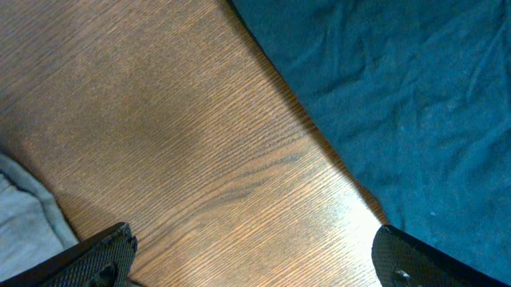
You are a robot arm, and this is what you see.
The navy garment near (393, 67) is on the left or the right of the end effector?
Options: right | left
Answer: right
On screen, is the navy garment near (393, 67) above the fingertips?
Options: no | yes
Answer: yes
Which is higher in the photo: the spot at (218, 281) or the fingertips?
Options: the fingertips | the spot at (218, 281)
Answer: the fingertips
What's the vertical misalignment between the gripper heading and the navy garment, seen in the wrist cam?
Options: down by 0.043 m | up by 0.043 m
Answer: up by 0.043 m
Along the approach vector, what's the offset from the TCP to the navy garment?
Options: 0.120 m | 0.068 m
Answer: 0.120 m
